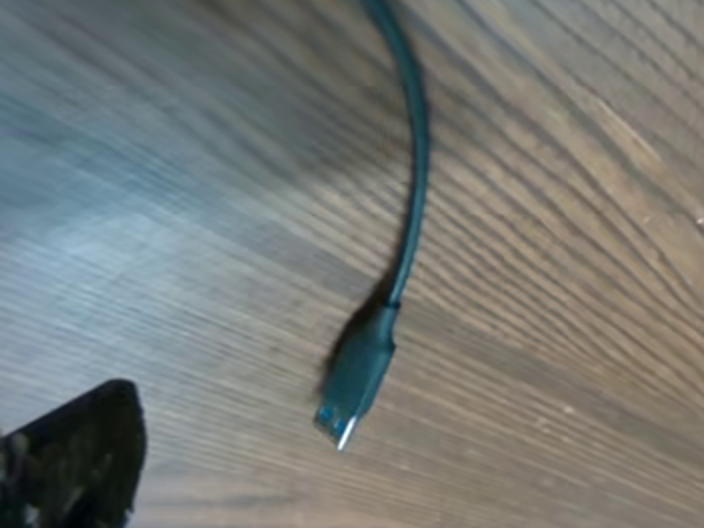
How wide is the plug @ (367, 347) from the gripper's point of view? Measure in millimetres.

16 mm.

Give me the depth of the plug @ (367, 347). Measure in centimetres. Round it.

18 cm.

